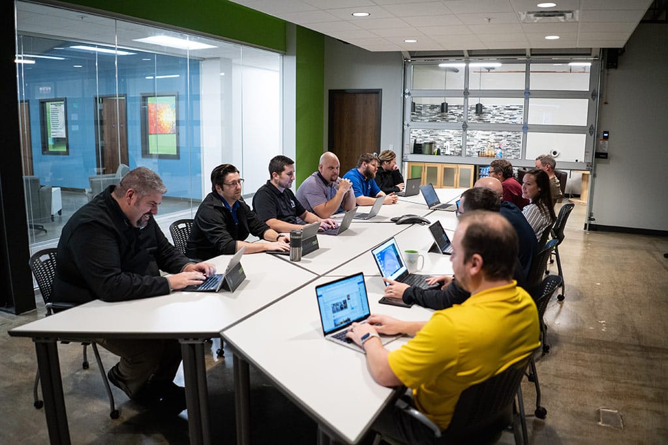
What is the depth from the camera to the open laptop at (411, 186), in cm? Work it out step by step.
Opposite edges: (399, 193), (419, 193)
Real span across the line of sight ~ 25.3 cm
Apparent span = 419 - 399 = 20 px
Focal length ~ 550 px
Depth = focal length * real span / apparent span = 550 * 25.3 / 20 = 695.8 cm
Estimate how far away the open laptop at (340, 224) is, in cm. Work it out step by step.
Opposite edges: (326, 234), (356, 207)
Real span across the line of sight ~ 31.7 cm
Apparent span = sqrt((356 - 326)**2 + (234 - 207)**2) = 40 px
Depth = focal length * real span / apparent span = 550 * 31.7 / 40 = 435.9 cm
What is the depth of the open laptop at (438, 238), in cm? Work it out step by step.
Opposite edges: (433, 222), (449, 254)
Real span across the line of sight ~ 25.0 cm
Apparent span = sqrt((449 - 433)**2 + (254 - 222)**2) = 36 px
Depth = focal length * real span / apparent span = 550 * 25.0 / 36 = 381.9 cm
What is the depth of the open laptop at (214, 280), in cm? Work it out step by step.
Opposite edges: (183, 291), (243, 250)
Real span across the line of sight ~ 37.1 cm
Apparent span = sqrt((243 - 183)**2 + (291 - 250)**2) = 73 px
Depth = focal length * real span / apparent span = 550 * 37.1 / 73 = 279.5 cm
